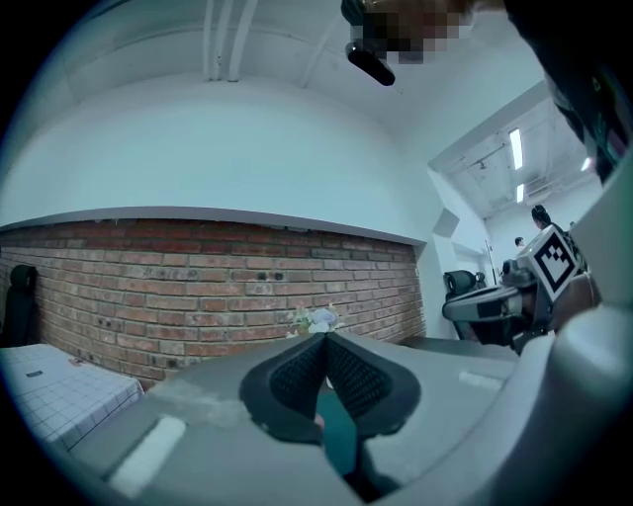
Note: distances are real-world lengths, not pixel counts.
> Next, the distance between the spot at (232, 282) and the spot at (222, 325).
About 17.1 centimetres.
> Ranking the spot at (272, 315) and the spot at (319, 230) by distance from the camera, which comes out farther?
The spot at (319, 230) is the farther one.
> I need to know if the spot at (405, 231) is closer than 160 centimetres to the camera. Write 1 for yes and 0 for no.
1
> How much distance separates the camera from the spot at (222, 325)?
Estimated at 46.8 centimetres.
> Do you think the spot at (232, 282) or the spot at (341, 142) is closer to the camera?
Closer: the spot at (232, 282)
